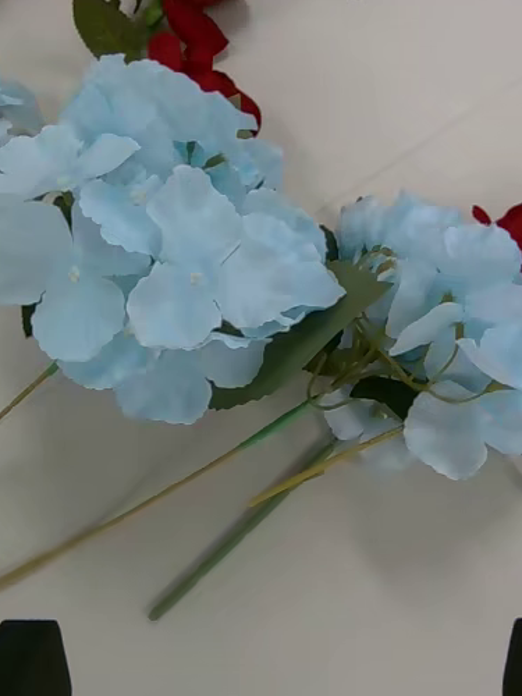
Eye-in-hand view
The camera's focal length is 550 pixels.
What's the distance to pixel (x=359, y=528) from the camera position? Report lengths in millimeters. 292 mm
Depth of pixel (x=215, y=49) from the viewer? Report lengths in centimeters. 38.0 cm
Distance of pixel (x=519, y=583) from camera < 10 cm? no
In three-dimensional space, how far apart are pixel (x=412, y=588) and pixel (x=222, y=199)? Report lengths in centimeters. 21.9 cm
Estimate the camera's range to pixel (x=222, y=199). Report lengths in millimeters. 202 mm
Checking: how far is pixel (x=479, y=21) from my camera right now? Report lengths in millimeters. 401 mm
